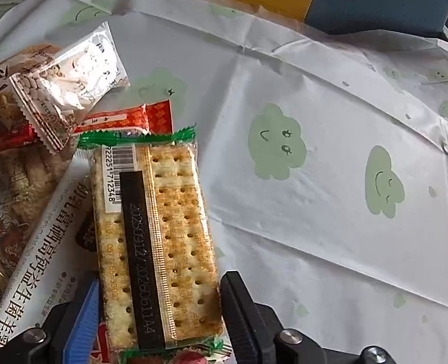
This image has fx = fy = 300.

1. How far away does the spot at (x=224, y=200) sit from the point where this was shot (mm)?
approximately 196 mm
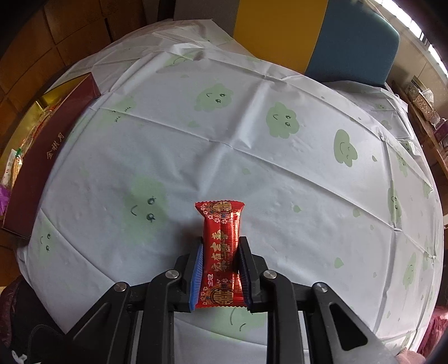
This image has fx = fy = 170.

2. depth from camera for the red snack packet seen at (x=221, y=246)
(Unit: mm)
approximately 109 mm
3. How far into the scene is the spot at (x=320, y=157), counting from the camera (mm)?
approximately 176 mm
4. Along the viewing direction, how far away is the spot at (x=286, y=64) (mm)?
approximately 576 mm
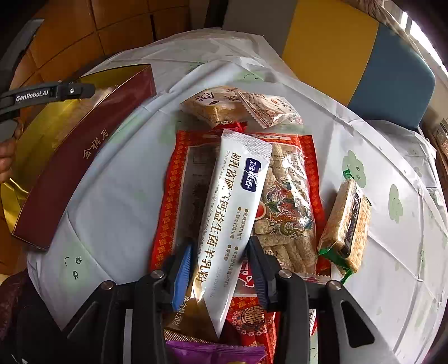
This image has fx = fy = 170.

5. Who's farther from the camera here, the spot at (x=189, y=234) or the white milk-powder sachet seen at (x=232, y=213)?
the spot at (x=189, y=234)
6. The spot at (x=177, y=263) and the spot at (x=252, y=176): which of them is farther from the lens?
the spot at (x=252, y=176)
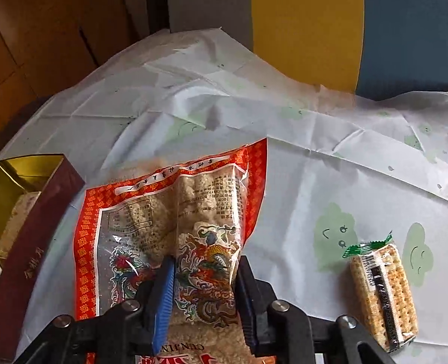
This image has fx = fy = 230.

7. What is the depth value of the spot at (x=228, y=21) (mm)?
approximately 733 mm
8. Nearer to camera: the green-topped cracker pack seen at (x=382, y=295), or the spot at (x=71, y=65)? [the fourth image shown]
the green-topped cracker pack seen at (x=382, y=295)
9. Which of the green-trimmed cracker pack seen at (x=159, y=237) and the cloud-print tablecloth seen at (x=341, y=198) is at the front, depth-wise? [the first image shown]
the green-trimmed cracker pack
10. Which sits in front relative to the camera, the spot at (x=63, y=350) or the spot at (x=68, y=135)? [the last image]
the spot at (x=63, y=350)
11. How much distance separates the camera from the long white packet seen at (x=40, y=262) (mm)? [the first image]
approximately 117 mm
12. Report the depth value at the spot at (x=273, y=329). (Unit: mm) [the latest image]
approximately 69 mm
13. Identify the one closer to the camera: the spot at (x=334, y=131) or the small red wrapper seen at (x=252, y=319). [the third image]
the small red wrapper seen at (x=252, y=319)
